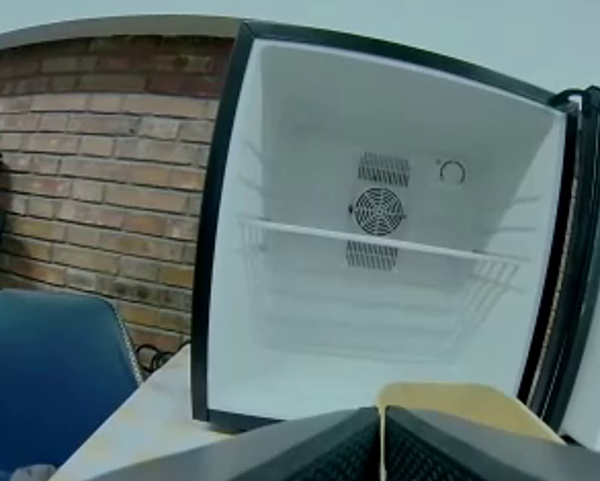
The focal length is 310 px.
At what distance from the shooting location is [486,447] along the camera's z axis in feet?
0.21

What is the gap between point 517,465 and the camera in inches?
2.03

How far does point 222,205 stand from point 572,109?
43.8cm

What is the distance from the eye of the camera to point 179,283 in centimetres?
80.6

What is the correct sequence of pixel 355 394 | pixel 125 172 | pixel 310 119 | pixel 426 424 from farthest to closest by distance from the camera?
pixel 125 172
pixel 310 119
pixel 355 394
pixel 426 424

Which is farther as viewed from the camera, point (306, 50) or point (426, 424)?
point (306, 50)

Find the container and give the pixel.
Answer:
(467, 406)

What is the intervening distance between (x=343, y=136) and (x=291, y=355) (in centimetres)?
38.3

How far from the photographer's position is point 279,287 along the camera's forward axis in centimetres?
55.4

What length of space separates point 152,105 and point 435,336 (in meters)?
0.88

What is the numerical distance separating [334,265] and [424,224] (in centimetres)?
17.7

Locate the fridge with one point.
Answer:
(373, 236)

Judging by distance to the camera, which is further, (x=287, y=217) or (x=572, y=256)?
(x=287, y=217)

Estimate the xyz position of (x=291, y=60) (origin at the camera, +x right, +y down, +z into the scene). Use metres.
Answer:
(-0.016, -0.208, 0.338)

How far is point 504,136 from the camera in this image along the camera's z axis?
1.191ft

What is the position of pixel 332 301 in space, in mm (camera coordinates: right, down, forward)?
(57, 110, 547)

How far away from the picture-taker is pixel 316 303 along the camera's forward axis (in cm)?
55.0

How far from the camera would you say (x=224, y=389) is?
363mm

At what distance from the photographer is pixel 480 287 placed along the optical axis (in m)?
0.44
